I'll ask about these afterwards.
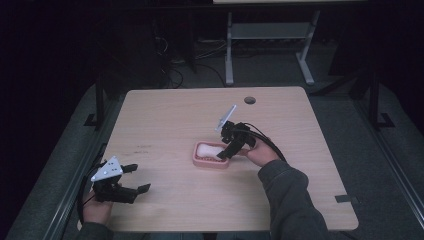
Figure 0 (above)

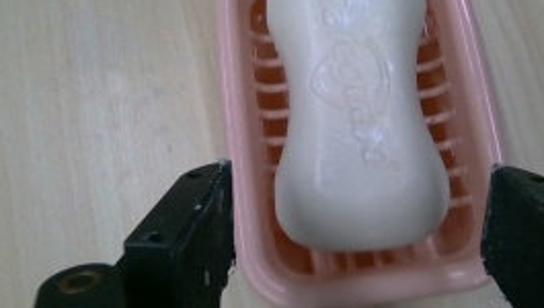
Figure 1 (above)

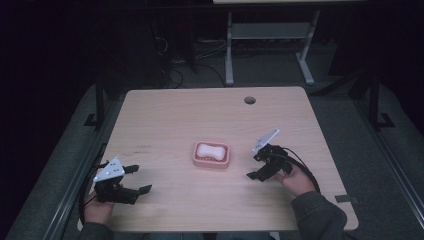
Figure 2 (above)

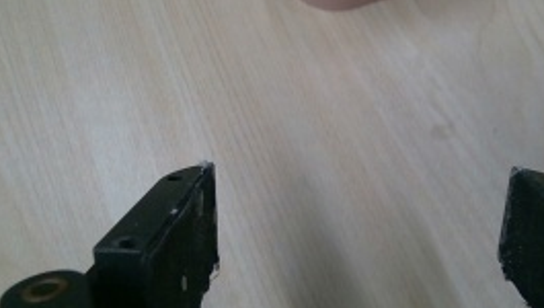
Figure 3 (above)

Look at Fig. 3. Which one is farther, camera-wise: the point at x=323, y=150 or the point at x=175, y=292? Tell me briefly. The point at x=323, y=150, I'd say.
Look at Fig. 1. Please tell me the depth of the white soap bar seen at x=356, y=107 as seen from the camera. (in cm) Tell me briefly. 12.2 centimeters, roughly.
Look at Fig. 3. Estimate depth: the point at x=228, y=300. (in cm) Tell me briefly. 13.6 centimeters from the camera.
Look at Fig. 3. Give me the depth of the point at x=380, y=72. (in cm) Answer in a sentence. The depth is 14.9 centimeters.
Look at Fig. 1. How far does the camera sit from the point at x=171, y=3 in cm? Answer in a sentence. I'd estimate 19.4 centimeters.
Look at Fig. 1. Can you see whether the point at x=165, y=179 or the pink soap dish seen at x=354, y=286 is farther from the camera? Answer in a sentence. That's the point at x=165, y=179.
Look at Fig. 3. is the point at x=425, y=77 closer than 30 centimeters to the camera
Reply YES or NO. YES
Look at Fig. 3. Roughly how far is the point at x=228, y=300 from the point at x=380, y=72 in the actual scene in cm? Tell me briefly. Estimated: 8.9 centimeters.
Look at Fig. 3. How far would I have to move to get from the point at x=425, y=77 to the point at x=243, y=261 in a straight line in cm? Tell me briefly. Just about 8.5 centimeters.
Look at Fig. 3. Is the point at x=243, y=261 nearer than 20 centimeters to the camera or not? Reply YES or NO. YES
